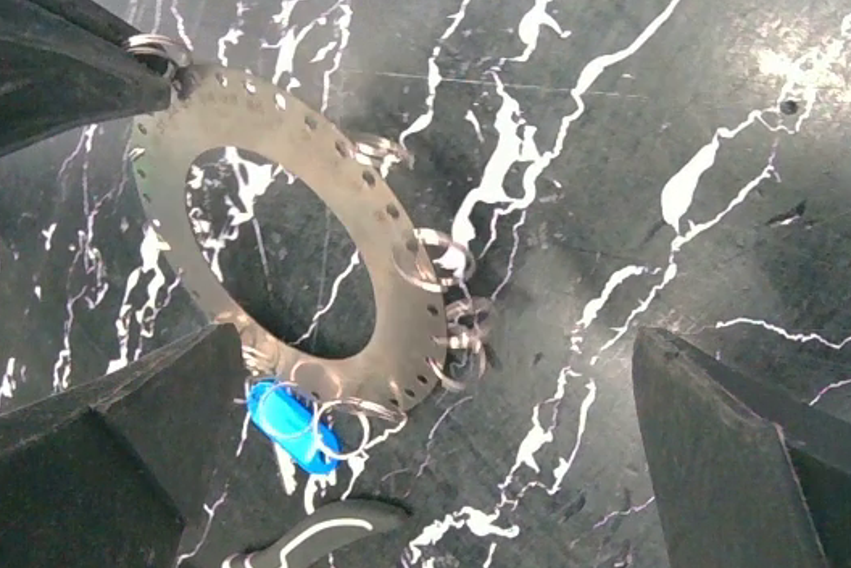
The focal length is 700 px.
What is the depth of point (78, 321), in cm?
35.9
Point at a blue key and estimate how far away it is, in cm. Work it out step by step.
Position in the image: (282, 417)
Edges: (252, 388), (335, 467)
Size in pixels = sqrt((335 - 252)**2 + (467 - 388)**2) = 115 px
Real size ~ 4.8 cm
Distance = focal length * real size / size in pixels = 700 * 4.8 / 115 = 29.2 cm
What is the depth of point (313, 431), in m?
0.280
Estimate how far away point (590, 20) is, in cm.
21.1
